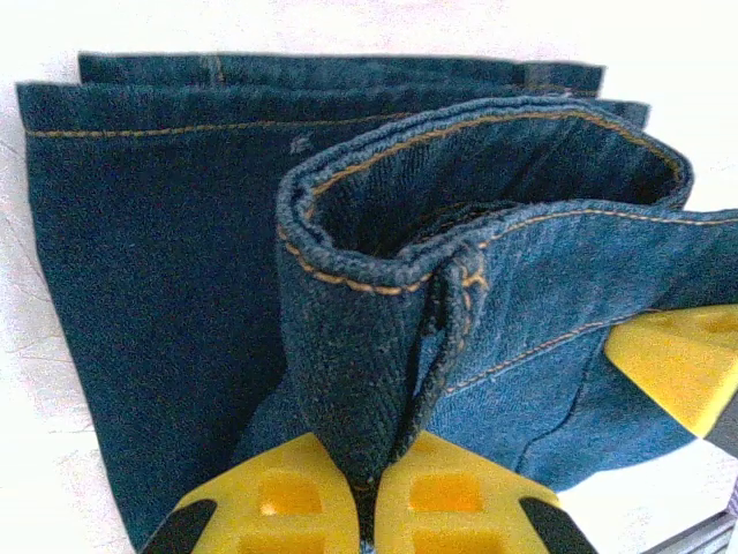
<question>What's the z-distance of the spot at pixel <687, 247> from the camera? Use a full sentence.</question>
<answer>In this image, the depth of the spot at pixel <687, 247> is roughly 0.134 metres.</answer>
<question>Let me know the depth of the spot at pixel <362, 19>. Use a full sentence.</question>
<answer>The depth at the spot at pixel <362, 19> is 0.171 metres.</answer>
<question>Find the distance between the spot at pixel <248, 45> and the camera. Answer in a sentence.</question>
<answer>The distance from the camera to the spot at pixel <248, 45> comes out to 0.152 metres.</answer>
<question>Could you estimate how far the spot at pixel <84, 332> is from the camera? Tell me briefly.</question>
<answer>The depth of the spot at pixel <84, 332> is 0.144 metres.</answer>
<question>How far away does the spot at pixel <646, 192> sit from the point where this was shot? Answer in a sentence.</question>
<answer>The distance from the camera to the spot at pixel <646, 192> comes out to 0.148 metres.</answer>
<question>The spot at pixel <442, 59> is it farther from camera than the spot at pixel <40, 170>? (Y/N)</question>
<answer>Y.</answer>
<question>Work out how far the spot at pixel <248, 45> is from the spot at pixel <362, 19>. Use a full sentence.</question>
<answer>The distance from the spot at pixel <248, 45> to the spot at pixel <362, 19> is 0.048 metres.</answer>
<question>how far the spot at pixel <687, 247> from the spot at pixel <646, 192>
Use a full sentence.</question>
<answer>As the crow flies, the spot at pixel <687, 247> to the spot at pixel <646, 192> is 0.024 metres.</answer>
